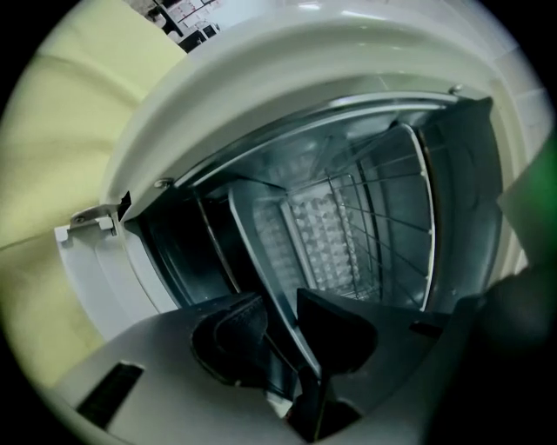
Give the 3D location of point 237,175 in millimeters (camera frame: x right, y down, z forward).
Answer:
(-25, -29, 74)

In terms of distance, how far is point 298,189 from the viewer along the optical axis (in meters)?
0.26

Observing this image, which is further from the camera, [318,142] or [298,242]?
[298,242]

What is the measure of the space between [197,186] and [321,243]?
0.27 meters

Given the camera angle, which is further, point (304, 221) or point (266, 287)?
point (304, 221)

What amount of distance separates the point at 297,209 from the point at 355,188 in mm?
122

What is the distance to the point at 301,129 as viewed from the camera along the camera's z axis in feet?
0.15

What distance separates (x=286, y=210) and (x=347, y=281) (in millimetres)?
230

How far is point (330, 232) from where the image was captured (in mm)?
272

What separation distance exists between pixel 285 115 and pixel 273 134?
19 millimetres

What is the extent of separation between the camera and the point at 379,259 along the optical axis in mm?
221

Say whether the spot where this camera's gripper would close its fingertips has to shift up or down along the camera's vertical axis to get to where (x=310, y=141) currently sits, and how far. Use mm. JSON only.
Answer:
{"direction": "up", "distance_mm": 97}

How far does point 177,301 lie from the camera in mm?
65

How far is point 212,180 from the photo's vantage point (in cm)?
6.5

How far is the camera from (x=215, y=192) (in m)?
0.09

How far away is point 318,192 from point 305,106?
24.0cm

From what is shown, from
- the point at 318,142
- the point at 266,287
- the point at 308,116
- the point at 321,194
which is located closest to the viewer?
the point at 308,116

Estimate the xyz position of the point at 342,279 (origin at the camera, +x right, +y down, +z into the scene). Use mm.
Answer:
(153, 136, 292)

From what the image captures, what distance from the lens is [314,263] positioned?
0.29 m

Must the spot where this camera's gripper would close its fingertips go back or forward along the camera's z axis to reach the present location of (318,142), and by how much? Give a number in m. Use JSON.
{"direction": "back", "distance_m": 0.045}

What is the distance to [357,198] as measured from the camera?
0.23 meters

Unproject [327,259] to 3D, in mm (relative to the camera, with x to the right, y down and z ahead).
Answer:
(109, 81, 287)

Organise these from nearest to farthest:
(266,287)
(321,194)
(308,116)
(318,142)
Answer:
(308,116) < (318,142) < (266,287) < (321,194)

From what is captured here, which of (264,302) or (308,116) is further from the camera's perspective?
(264,302)

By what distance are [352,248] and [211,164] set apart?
302mm

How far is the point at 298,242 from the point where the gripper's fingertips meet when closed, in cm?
17.8

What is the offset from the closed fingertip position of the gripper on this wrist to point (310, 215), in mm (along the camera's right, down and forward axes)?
(55, -70, 160)
